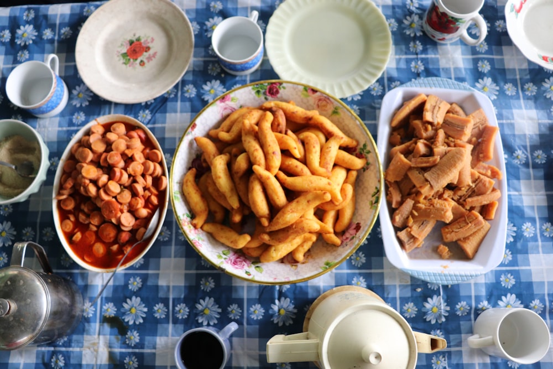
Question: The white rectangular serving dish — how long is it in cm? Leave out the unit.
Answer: 30.6

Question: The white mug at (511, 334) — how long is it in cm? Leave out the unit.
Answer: 11.7

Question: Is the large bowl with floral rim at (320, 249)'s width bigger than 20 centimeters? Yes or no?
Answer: yes

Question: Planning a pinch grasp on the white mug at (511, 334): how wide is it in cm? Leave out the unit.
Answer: 7.9

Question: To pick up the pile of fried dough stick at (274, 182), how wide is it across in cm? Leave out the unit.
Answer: 27.4

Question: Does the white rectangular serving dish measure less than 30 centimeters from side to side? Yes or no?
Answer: yes

